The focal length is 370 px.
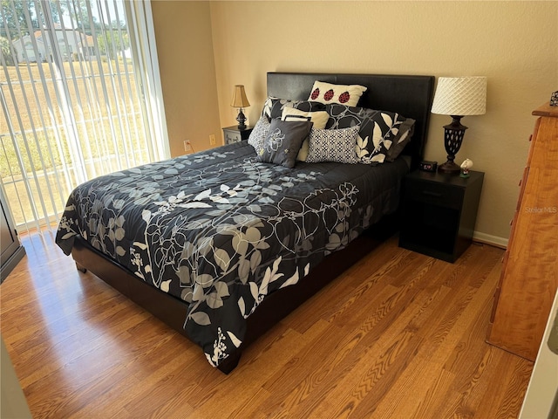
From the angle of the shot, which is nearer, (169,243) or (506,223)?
(169,243)

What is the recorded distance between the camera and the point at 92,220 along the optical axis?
2314 mm

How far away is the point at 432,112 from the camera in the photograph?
2641 mm

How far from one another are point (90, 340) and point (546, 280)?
2.32 meters

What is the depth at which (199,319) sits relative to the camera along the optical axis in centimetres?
168

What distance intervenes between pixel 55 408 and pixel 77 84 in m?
2.72

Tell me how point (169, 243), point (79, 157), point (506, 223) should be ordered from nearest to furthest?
point (169, 243) < point (506, 223) < point (79, 157)

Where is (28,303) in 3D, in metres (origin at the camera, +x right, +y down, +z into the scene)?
(-1.60, 0.60, 2.38)

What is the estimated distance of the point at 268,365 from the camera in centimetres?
185

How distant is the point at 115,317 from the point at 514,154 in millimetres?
2843

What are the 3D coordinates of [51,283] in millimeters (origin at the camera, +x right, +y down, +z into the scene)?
(-1579, 510, 2592)

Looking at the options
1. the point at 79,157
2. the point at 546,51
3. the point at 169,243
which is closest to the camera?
the point at 169,243

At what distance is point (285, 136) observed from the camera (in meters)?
2.76

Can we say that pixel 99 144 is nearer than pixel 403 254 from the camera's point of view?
No

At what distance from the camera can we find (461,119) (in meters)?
2.79

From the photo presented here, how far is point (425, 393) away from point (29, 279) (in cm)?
263

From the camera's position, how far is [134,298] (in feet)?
7.23

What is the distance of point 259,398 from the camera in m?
1.68

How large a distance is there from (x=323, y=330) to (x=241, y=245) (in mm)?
729

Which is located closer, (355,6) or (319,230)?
(319,230)

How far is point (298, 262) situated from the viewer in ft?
6.63

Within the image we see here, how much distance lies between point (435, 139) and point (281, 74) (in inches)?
62.9

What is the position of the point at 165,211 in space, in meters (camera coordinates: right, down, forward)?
(-0.62, 0.01, 2.03)
